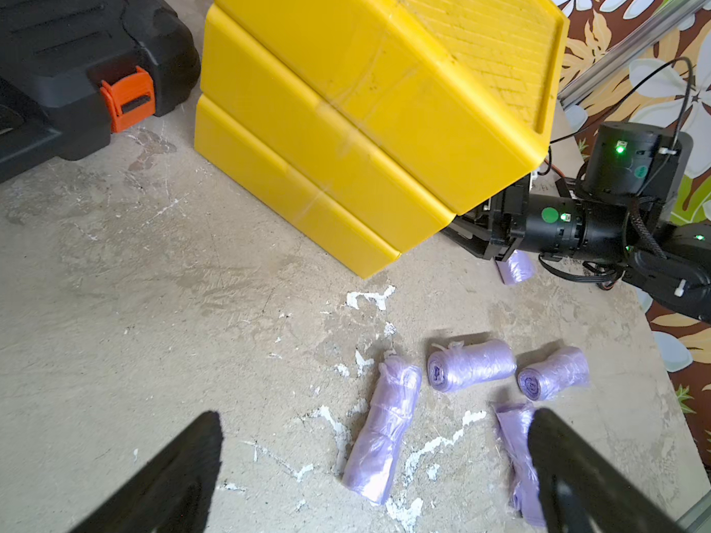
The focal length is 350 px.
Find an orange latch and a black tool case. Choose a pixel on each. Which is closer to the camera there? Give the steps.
Orange latch: at (128, 96), depth ≈ 26.1 cm
Black tool case: at (29, 26), depth ≈ 22.3 cm
Compare the depths: 22.3 < 26.1
Closer to the camera: black tool case
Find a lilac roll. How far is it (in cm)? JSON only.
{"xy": [368, 474], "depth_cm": 27.2}
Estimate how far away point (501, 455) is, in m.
0.371
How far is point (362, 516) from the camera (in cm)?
28.5
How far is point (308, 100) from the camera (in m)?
0.219
